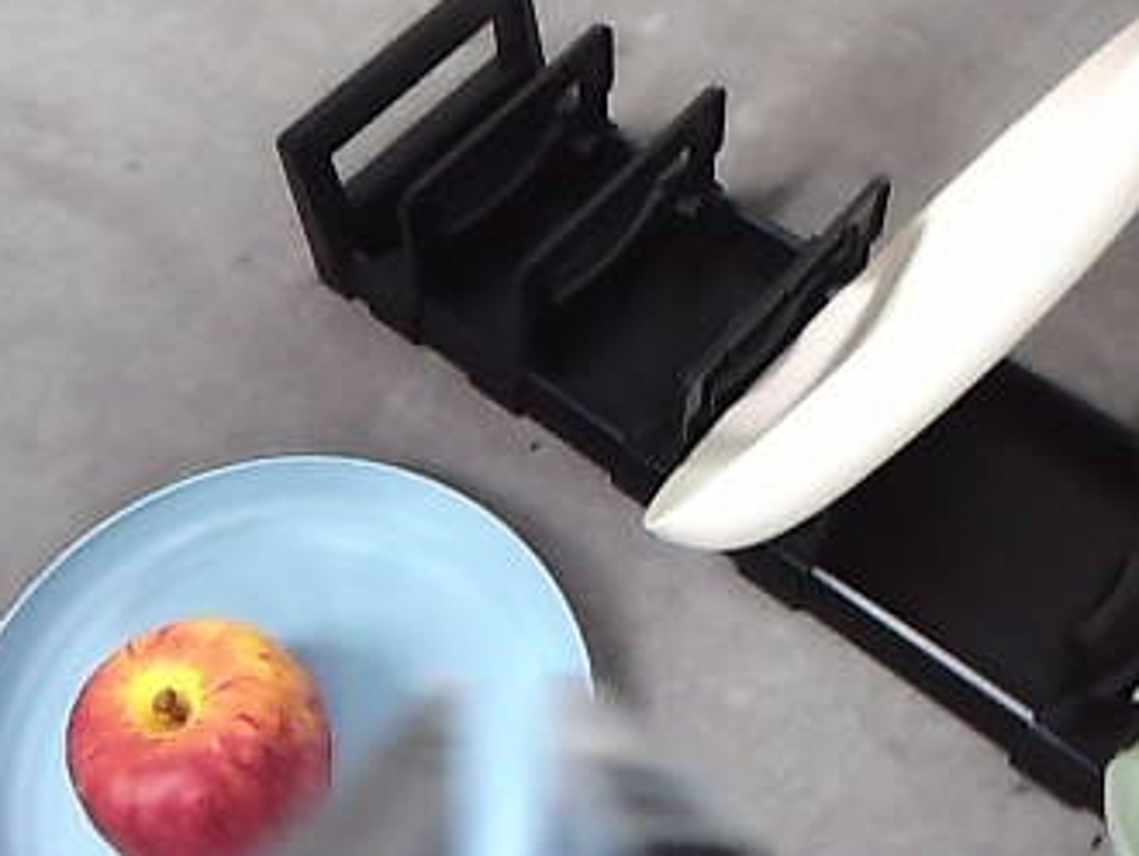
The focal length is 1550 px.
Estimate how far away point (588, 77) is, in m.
0.557
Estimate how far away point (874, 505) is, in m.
0.510
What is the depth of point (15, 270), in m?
0.607
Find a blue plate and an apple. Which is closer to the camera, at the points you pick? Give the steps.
Blue plate: at (384, 574), depth ≈ 51.3 cm
Apple: at (198, 747), depth ≈ 41.9 cm
Depths: 41.9 < 51.3
Answer: apple
